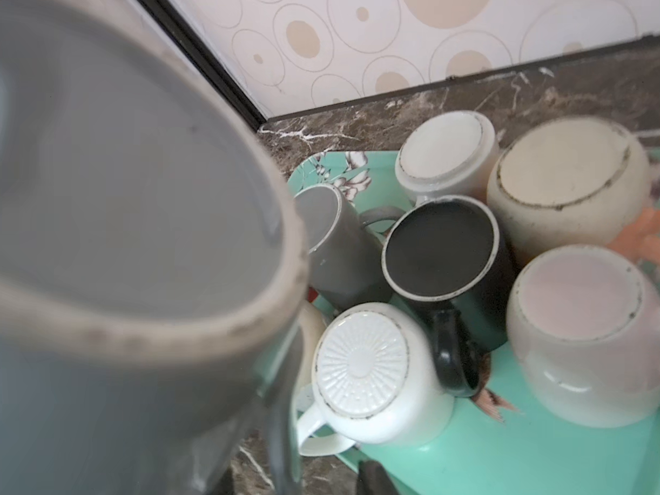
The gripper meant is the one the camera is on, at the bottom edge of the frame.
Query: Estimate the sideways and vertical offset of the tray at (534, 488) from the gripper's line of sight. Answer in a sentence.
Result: In the plane at right angles to the fingers, the tool must move to align with the tray at (534, 488) by 15.9cm to the right and 13.7cm down.
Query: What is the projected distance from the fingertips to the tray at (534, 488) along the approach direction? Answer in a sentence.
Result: In the pointing direction, the distance still to close between the jaws and the tray at (534, 488) is 9.1cm.
